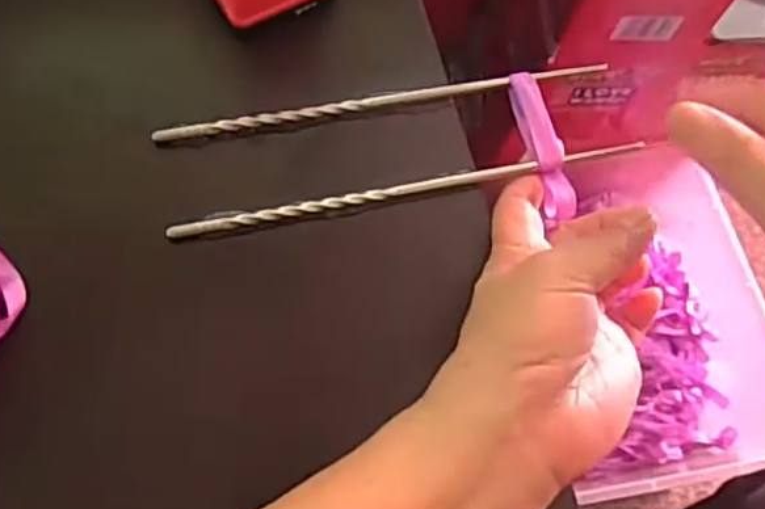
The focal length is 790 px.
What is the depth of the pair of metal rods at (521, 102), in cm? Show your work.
Endpoints: (151, 134), (608, 68)
Real size ≈ 21.8 cm
Size in pixels = sqrt((608 - 151)^2 + (134 - 68)^2) = 462 px
Depth = focal length * real size / size in pixels = 790 * 21.8 / 462 = 37.3 cm
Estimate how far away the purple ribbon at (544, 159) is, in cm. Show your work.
Endpoints: (522, 72), (564, 221)
Real size ≈ 7.3 cm
Size in pixels = sqrt((564 - 522)^2 + (221 - 72)^2) = 155 px
Depth = focal length * real size / size in pixels = 790 * 7.3 / 155 = 37.2 cm
